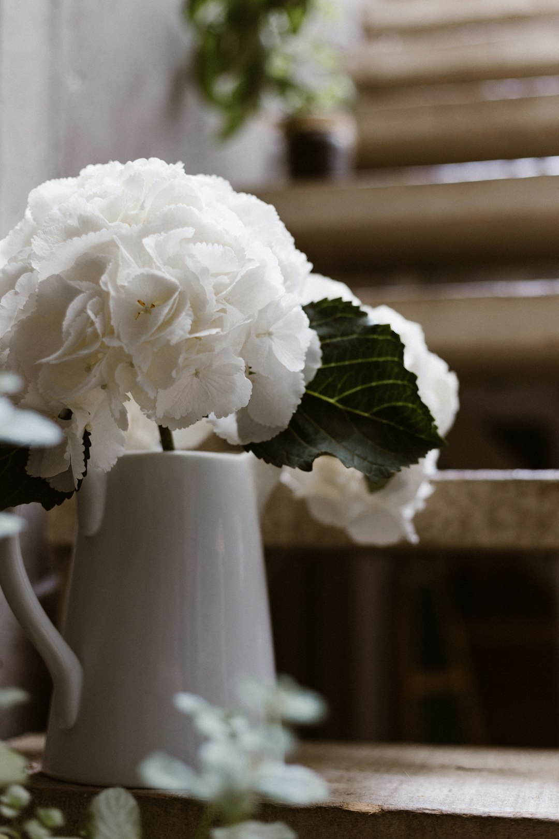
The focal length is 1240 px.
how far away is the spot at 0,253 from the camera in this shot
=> 71.0 centimeters
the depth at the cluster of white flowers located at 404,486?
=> 80.9 centimeters
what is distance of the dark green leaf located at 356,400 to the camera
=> 75.4 centimeters
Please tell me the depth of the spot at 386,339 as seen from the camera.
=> 75.8 centimeters
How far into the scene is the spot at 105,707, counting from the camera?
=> 74.8 centimeters
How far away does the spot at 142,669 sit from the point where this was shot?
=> 75.0 centimeters
